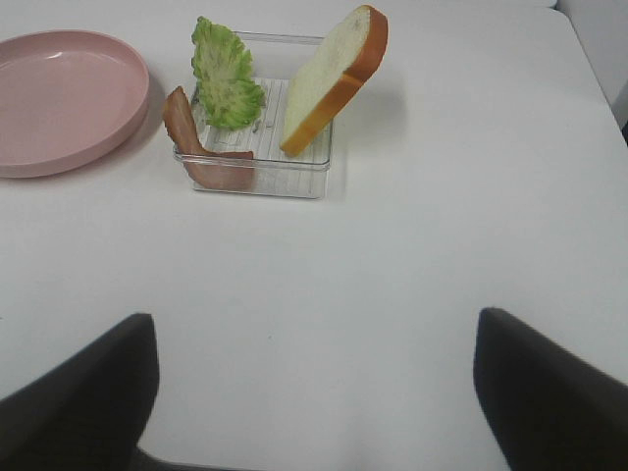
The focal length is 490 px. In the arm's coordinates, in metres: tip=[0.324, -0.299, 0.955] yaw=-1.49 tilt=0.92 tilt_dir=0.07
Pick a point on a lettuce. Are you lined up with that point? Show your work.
Lettuce: pixel (227, 74)
Where the gripper would land if lowered straight down: (303, 454)
Offset right in the picture: about -0.079 m
Offset up in the picture: about 0.354 m
Picture right, in the arm's axes = (cos(yaw), sin(yaw)) = (cos(-1.49), sin(-1.49)) = (0.081, -0.997)
Picture up, in the arm's axes = (-sin(yaw), cos(yaw)) = (0.997, 0.081)
Move = offset right * picture right + offset up * picture up = -0.079 * (0.081, -0.997) + 0.354 * (0.997, 0.081) = (0.347, 0.107) m
New position = tip + move = (0.324, -0.299) + (0.347, 0.107) = (0.671, -0.192) m
Length of the move = sqrt(0.347^2 + 0.107^2) = 0.363 m
Lined up (within 0.02 m)? 0.363 >= 0.02, so no
